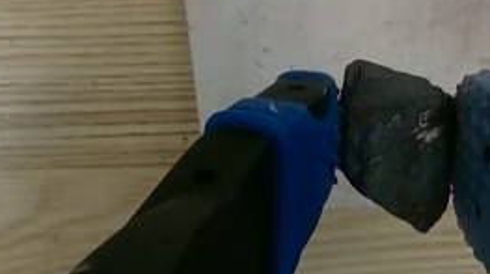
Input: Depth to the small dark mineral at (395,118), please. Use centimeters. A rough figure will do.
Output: 14 centimeters
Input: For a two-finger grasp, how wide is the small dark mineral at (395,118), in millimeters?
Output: 22 millimeters
